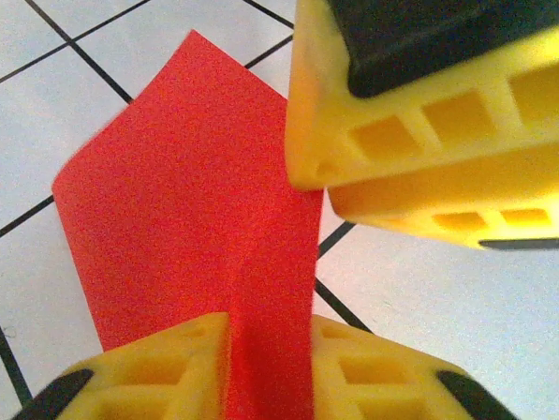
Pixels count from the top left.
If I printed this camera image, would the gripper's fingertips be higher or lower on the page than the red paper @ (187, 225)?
lower
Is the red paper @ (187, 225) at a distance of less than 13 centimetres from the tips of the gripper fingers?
yes
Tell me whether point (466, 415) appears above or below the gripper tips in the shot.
below
